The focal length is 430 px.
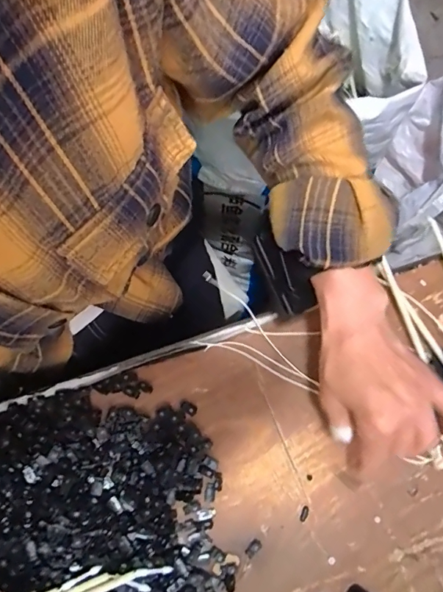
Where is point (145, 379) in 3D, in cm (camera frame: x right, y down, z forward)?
(-7.1, 7.8, 39.8)

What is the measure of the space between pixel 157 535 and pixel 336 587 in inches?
6.39

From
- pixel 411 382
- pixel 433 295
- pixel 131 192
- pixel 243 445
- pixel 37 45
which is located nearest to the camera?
pixel 37 45

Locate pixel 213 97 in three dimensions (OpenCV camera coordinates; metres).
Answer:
(-0.005, -0.124, 0.275)

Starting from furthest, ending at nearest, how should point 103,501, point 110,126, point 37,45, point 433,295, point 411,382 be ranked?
point 433,295 → point 103,501 → point 411,382 → point 110,126 → point 37,45

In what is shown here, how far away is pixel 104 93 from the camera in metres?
0.189

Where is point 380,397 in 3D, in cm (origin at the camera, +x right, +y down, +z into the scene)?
(11.0, 7.0, 29.4)

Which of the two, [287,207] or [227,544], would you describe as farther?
[227,544]

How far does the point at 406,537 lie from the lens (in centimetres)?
37.3

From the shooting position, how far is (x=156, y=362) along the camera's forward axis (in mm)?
401

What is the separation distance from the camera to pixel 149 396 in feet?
1.291

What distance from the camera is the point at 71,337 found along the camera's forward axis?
378mm

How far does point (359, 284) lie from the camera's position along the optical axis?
0.305m

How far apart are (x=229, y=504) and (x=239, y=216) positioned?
448 millimetres

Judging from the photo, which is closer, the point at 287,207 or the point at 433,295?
the point at 287,207

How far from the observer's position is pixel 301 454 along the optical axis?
0.389m

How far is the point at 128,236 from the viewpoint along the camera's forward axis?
0.841ft

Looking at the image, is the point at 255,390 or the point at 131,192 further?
the point at 255,390

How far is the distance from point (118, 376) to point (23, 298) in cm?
16.1

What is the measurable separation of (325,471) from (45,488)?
246 millimetres

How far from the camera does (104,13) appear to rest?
0.550ft

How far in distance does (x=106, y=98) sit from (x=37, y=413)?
0.940 feet

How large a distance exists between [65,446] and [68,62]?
0.982 ft
